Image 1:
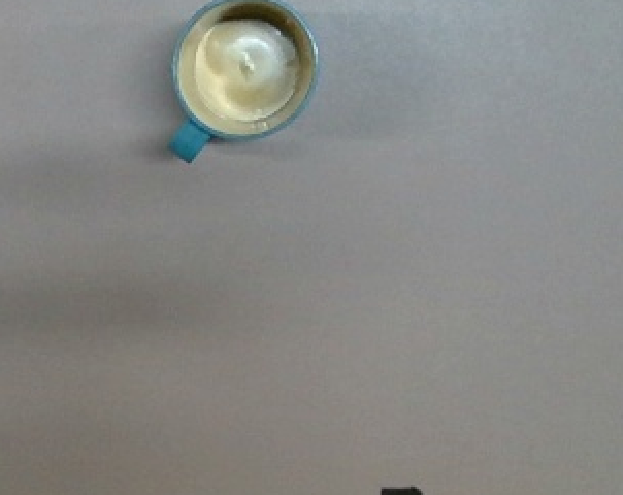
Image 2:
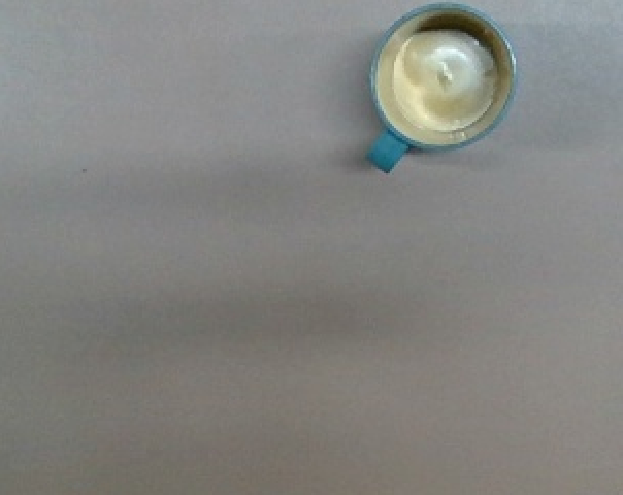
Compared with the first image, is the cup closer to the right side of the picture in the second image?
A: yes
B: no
A: yes
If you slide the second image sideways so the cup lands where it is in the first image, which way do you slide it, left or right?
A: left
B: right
A: left
